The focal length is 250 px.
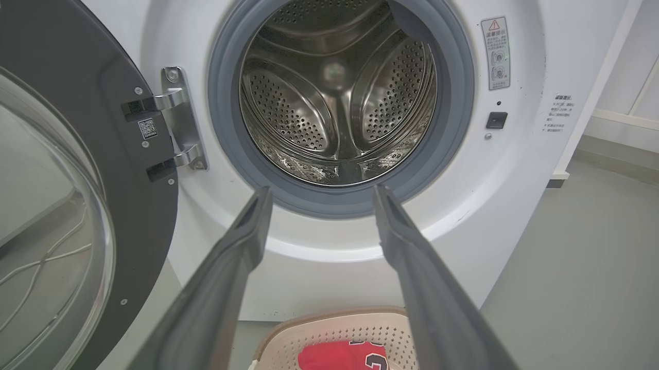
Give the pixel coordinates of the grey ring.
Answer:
(340, 202)

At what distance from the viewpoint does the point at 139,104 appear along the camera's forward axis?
0.273m

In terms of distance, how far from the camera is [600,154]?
1212 millimetres

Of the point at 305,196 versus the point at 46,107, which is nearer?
the point at 46,107

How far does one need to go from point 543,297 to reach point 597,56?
618 mm

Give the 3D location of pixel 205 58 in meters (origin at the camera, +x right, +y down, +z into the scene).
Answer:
(-0.147, -0.144, 0.301)

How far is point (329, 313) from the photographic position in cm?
44.4

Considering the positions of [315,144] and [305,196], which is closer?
[305,196]

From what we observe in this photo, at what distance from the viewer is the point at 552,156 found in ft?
1.084

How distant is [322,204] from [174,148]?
22.1cm

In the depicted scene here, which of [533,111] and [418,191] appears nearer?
[533,111]

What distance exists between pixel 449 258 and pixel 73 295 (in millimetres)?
505

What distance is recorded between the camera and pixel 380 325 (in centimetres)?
46.4

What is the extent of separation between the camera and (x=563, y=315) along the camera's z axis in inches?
22.75

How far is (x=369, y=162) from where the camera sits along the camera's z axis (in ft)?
2.419

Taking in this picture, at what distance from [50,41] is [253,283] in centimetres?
43.5

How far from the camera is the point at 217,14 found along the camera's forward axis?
276mm

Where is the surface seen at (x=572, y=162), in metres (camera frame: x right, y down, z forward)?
(1.243, -0.079, 1.239)
